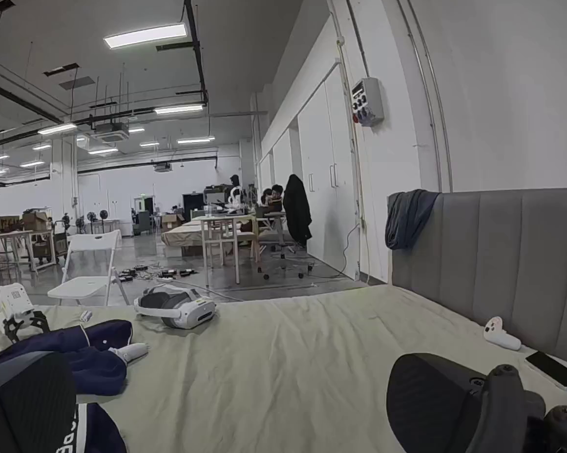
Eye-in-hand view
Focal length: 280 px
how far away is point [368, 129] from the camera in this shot Roughly 241 cm.
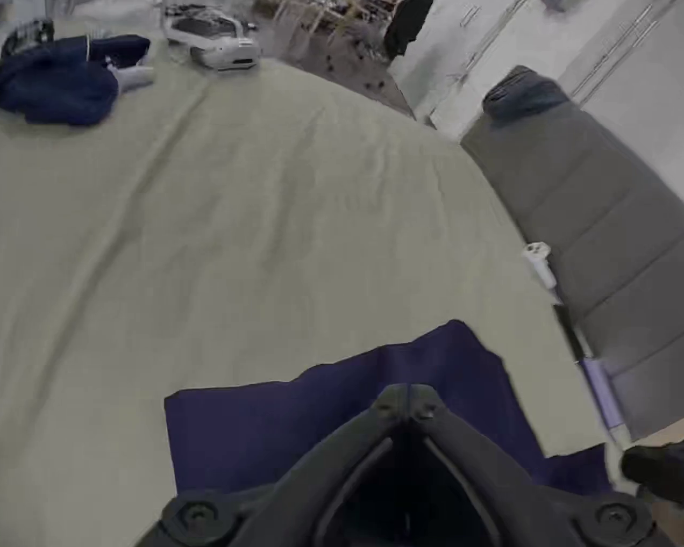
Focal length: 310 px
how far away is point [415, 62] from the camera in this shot Roughly 293 cm.
